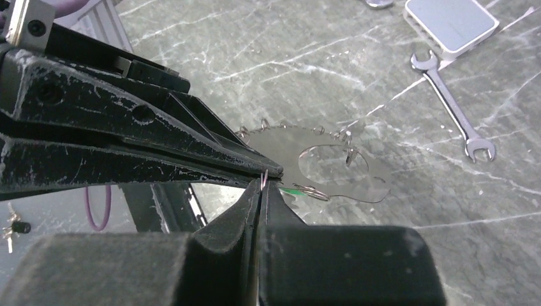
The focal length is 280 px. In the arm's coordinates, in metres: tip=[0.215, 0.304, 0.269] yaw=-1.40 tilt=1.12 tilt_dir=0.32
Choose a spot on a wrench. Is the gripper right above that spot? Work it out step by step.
Wrench: at (427, 67)
Going straight down, the gripper lands at: (326, 205)
Offset right in the image ≈ 0.147 m
Offset up in the image ≈ 0.187 m
Image right, in the arm's axes = (cos(yaw), sin(yaw)) = (cos(-1.40), sin(-1.40)) = (0.170, -0.985)
Image up, in the arm's axes = (-sin(yaw), cos(yaw)) = (0.985, 0.170)
Move = offset right × image right + offset up × image up = 0.147 × (0.170, -0.985) + 0.187 × (0.985, 0.170) = (0.209, -0.113) m
New position = tip + move = (0.215, 0.304) + (0.209, -0.113) = (0.424, 0.191) m
Length of the move = √(0.209² + (-0.113)²) = 0.238 m
Lined up (within 0.02 m)? 0.238 ≥ 0.02, so no
